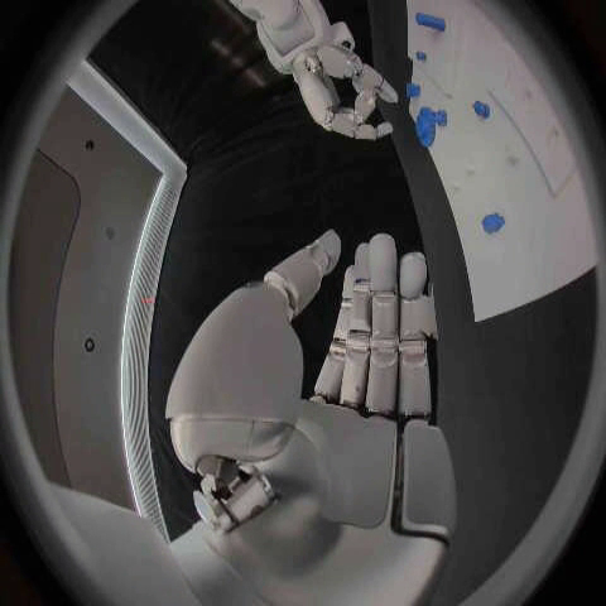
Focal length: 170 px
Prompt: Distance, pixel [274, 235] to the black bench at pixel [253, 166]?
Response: 579 mm

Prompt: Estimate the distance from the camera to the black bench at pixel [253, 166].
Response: 1044 mm

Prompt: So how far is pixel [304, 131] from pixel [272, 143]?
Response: 253 mm

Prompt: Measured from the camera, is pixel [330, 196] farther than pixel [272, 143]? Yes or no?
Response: No

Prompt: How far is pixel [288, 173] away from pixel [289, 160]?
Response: 98 mm

